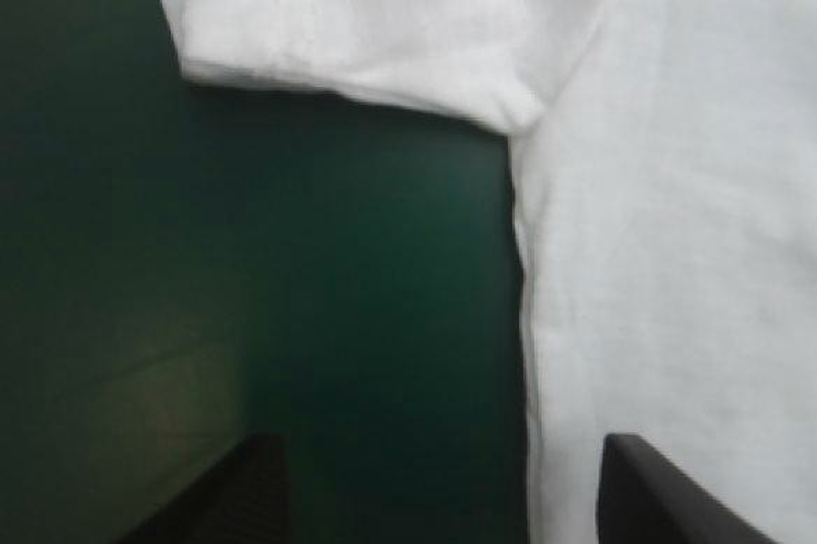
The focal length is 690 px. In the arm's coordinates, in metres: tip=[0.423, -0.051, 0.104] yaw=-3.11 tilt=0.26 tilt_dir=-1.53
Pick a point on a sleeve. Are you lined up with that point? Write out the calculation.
Sleeve: at (486, 62)
Where the gripper would land: (449, 446)
Gap right in the picture ≈ 0.008 m
Gap up in the picture ≈ 0.076 m
Picture right, in the arm's axes = (cos(yaw), sin(yaw)) = (cos(-3.11), sin(-3.11)) = (-1.000, -0.032)
Picture up, in the arm's axes = (-sin(yaw), cos(yaw)) = (0.032, -1.000)
Move = gap right * picture right + gap up * picture up = 0.008 * (-1.000, -0.032) + 0.076 * (0.032, -1.000) = (-0.006, -0.076) m
Target = tip + move = (0.423, -0.051) + (-0.006, -0.076) = (0.417, -0.127) m
Length of the move = sqrt((-0.006)^2 + (-0.076)^2) = 0.076 m
Lined up (within 0.02 m)? 0.076 >= 0.02, so no
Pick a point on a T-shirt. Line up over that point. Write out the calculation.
T-shirt: at (704, 143)
Where the gripper would land: (449, 446)
Gap right in the picture ≈ 0.050 m
Gap up in the picture ≈ 0.059 m
Picture right, in the arm's axes = (cos(yaw), sin(yaw)) = (cos(-3.11), sin(-3.11)) = (-1.000, -0.032)
Picture up, in the arm's axes = (-sin(yaw), cos(yaw)) = (0.032, -1.000)
Move = gap right * picture right + gap up * picture up = 0.050 * (-1.000, -0.032) + 0.059 * (0.032, -1.000) = (-0.048, -0.061) m
Target = tip + move = (0.423, -0.051) + (-0.048, -0.061) = (0.375, -0.112) m
Length of the move = sqrt((-0.048)^2 + (-0.061)^2) = 0.078 m
Already lined up (within 0.02 m)? 0.078 >= 0.02, so no
